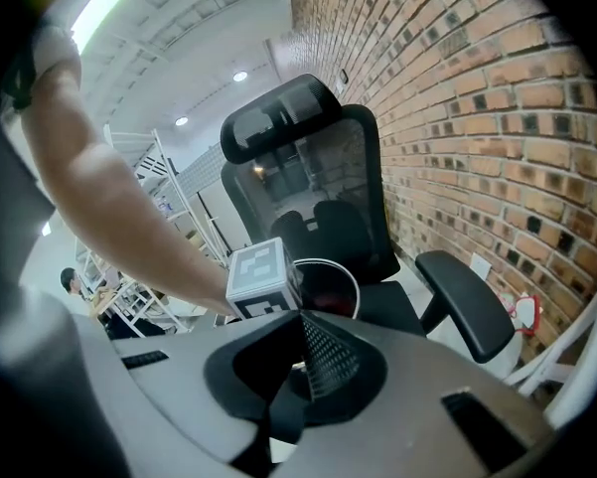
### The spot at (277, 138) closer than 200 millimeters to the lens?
nope

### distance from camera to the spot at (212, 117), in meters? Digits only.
2.991

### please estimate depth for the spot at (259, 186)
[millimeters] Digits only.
439

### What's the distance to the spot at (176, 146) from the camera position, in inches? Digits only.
125.9

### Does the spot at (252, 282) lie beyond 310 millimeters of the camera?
nope

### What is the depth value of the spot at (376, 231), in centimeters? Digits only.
39.6

